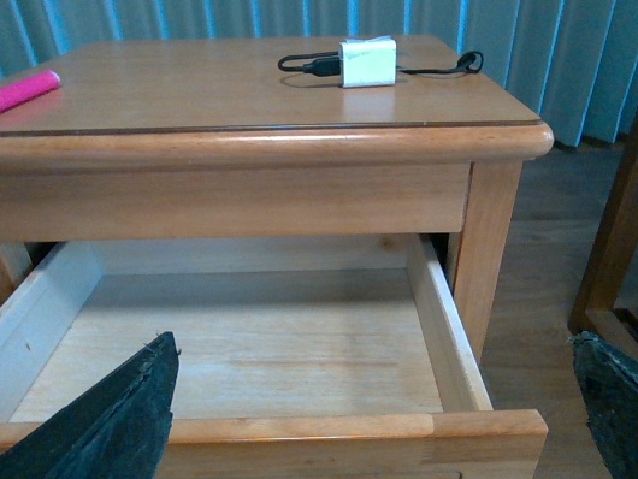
Next, the distance between the open drawer seen at x=454, y=329 and the point at x=22, y=120.

about 35.7cm

Which is further into the scene, the point at x=164, y=394 or the point at x=359, y=201?

the point at x=359, y=201

Depth to the open drawer seen at x=454, y=329, please.

about 33.6cm

What distance is the point at x=22, y=120 from the camera at?

about 36.6cm

Quick one: depth of the point at x=193, y=441?

about 23.3cm

Say which is more distant from the camera: the point at x=185, y=370 or the point at x=149, y=18.

the point at x=149, y=18

